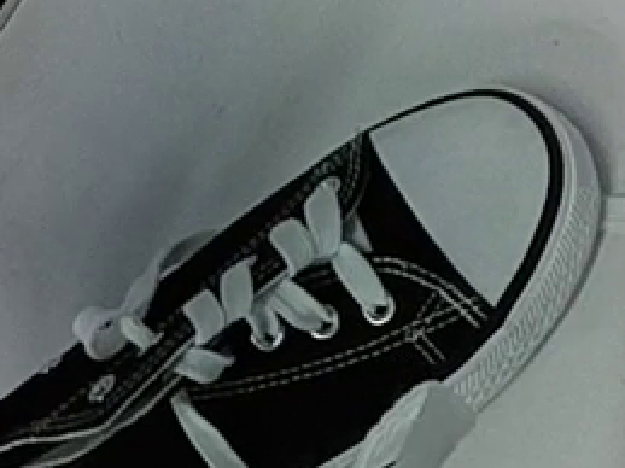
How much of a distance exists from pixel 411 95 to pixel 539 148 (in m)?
0.059

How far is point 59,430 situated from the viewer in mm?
218

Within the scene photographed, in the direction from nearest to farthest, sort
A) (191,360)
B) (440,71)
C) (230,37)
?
(191,360) → (440,71) → (230,37)

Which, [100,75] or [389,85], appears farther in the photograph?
[100,75]

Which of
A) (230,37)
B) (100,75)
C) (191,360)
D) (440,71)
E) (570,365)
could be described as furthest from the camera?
(100,75)

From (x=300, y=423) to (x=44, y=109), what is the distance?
22.6cm

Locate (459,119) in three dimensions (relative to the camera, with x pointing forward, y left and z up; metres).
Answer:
(0.263, -0.047, 0.037)

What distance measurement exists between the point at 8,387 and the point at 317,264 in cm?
18.3

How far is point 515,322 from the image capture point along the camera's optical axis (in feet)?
0.756

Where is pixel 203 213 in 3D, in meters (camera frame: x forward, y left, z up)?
(0.316, 0.041, 0.008)

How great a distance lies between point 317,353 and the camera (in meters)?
0.223

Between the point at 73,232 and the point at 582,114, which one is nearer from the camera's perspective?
the point at 582,114

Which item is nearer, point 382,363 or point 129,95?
point 382,363

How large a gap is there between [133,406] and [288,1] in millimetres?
181

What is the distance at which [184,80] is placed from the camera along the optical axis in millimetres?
339

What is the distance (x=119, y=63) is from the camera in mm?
361

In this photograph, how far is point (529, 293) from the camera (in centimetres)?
23.1

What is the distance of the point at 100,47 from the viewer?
0.370 metres

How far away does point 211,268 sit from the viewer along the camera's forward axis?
234 millimetres

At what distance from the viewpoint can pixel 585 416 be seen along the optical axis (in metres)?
0.232

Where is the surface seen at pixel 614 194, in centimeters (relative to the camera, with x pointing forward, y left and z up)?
(24.6, -9.3, 1.3)

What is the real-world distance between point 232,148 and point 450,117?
91mm

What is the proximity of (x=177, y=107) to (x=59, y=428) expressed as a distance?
159 millimetres
